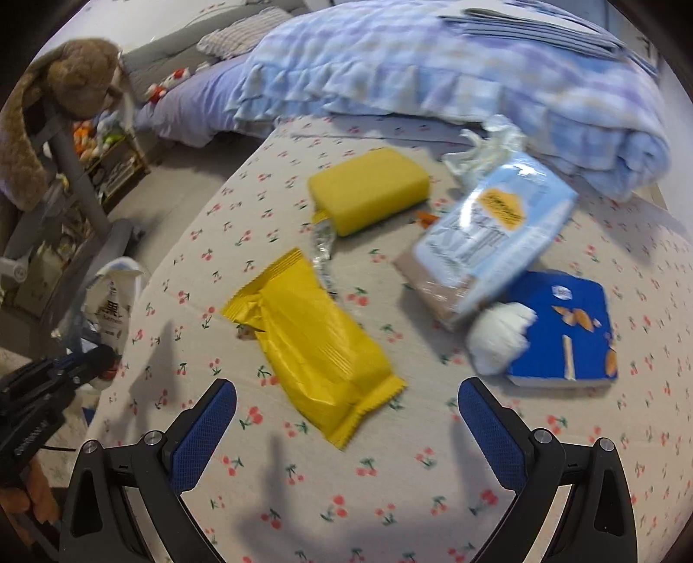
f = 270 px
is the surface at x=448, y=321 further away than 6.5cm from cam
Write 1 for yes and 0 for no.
1
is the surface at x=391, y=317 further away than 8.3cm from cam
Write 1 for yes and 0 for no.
1
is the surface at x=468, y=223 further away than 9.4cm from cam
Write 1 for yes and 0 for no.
1
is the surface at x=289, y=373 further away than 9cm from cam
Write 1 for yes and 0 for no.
1
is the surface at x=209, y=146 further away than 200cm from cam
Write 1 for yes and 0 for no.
0
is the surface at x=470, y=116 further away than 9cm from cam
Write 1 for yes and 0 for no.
1
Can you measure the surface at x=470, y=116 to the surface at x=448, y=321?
In the real scene, the surface at x=470, y=116 and the surface at x=448, y=321 are separated by 19.6cm, point to point.
